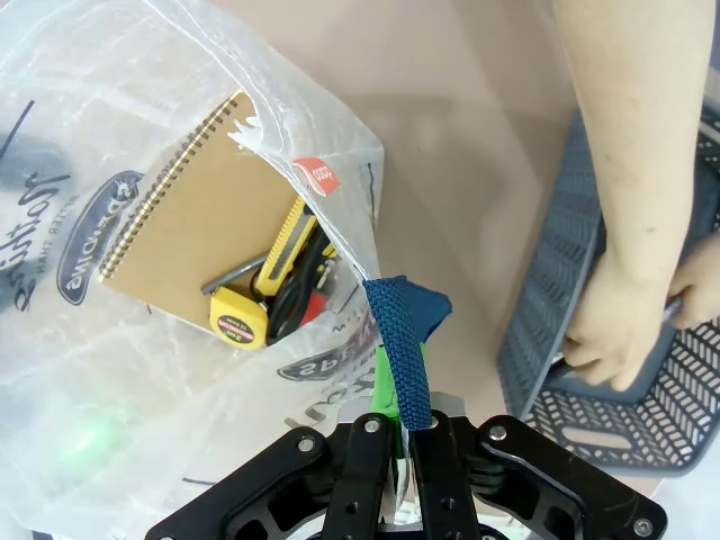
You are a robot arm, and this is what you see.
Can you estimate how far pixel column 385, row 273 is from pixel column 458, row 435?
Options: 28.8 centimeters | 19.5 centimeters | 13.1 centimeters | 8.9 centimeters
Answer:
28.8 centimeters
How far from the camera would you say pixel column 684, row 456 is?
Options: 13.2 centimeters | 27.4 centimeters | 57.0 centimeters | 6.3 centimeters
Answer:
27.4 centimeters
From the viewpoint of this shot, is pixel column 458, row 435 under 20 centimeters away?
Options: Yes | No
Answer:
Yes
